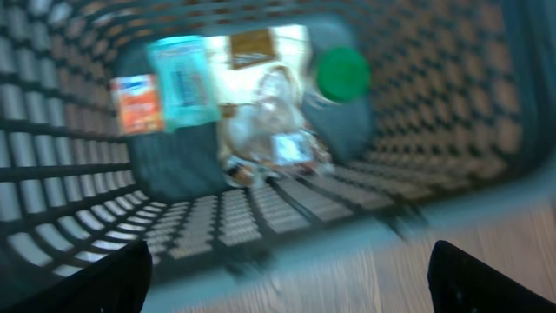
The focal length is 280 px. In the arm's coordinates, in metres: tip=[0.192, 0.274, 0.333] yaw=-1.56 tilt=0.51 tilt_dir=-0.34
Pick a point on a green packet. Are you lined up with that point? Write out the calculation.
Green packet: at (175, 52)
Where the gripper would land: (236, 186)
Gap right in the image ≈ -0.083 m
Gap up in the image ≈ 0.179 m
Image right, in the arm's axes = (cos(yaw), sin(yaw)) = (cos(-1.56), sin(-1.56)) = (0.011, -1.000)
Image up, in the arm's axes = (-sin(yaw), cos(yaw)) = (1.000, 0.011)
Move = gap right × image right + gap up × image up = -0.083 × (0.011, -1.000) + 0.179 × (1.000, 0.011) = (0.178, 0.085) m
Target = tip + move = (0.192, 0.274) + (0.178, 0.085) = (0.370, 0.359) m
Distance to move = √(0.178² + 0.085²) = 0.197 m
Lined up (within 0.02 m)? 0.197 ≥ 0.02, so no
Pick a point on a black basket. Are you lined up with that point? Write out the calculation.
Black basket: at (446, 133)
Where the gripper would land: (236, 186)
Gap right in the image ≈ 0.222 m
Gap up in the image ≈ 0.066 m
Image right, in the arm's axes = (cos(yaw), sin(yaw)) = (cos(-1.56), sin(-1.56)) = (0.011, -1.000)
Image up, in the arm's axes = (-sin(yaw), cos(yaw)) = (1.000, 0.011)
Move = gap right × image right + gap up × image up = 0.222 × (0.011, -1.000) + 0.066 × (1.000, 0.011) = (0.068, -0.221) m
Target = tip + move = (0.192, 0.274) + (0.068, -0.221) = (0.260, 0.053) m
Distance to move = √(0.068² + (-0.221)²) = 0.231 m
Lined up (within 0.02 m)? 0.231 ≥ 0.02, so no
